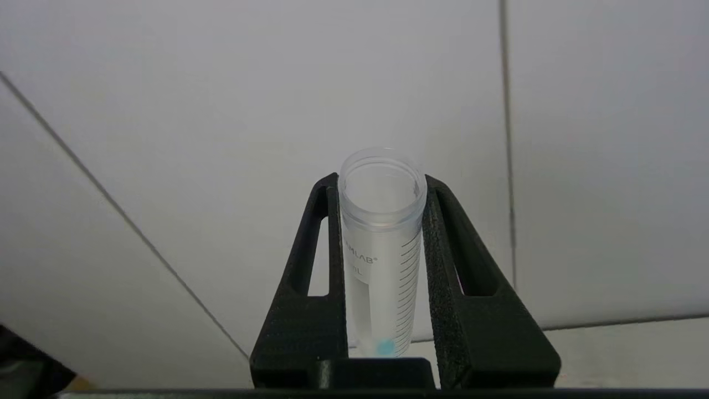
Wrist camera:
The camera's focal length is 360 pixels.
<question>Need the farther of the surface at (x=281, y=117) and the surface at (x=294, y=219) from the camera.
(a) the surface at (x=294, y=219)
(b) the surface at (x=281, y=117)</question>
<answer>(a)</answer>
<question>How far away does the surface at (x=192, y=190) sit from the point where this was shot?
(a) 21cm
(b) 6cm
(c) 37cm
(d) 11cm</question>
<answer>(c)</answer>
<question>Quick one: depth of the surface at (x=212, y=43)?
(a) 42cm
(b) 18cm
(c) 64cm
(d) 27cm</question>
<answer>(d)</answer>
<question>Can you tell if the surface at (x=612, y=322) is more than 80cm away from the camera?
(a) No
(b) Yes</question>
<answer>(a)</answer>
